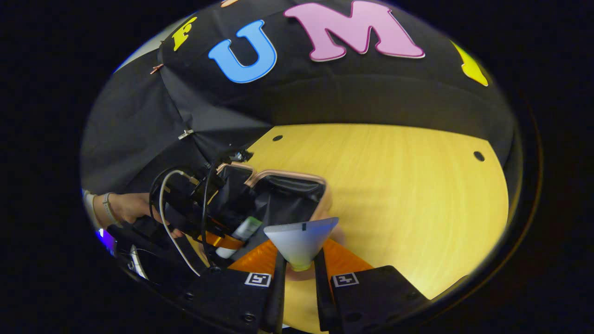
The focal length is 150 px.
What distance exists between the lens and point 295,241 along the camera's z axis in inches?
3.26

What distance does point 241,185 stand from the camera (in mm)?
388

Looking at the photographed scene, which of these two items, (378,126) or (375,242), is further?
(378,126)

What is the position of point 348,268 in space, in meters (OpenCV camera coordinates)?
(0.033, 0.073, 0.074)

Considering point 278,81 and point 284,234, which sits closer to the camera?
point 284,234

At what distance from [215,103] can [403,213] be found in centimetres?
96.8

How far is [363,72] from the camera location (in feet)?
1.086

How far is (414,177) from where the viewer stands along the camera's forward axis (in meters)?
0.285

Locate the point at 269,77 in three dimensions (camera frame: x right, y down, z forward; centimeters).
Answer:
(-11.3, -41.8, 46.7)

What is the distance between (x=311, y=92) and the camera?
0.487 meters

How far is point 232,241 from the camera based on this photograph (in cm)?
24.4

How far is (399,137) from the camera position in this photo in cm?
41.4

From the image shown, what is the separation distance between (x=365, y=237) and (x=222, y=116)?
89.0cm

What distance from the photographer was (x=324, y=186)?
0.954ft

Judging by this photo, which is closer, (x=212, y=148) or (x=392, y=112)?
(x=392, y=112)

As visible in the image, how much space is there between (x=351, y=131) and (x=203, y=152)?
79.6 cm

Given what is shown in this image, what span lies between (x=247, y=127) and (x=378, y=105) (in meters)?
0.692

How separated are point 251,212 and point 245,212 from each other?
0.016 m

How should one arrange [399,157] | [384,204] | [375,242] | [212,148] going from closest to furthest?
[375,242], [384,204], [399,157], [212,148]

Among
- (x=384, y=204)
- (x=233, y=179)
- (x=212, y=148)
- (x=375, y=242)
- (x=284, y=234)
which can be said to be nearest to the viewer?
(x=284, y=234)

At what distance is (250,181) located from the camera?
391 millimetres

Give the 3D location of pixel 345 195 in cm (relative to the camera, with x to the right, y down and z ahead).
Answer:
(11.0, 6.6, 33.1)
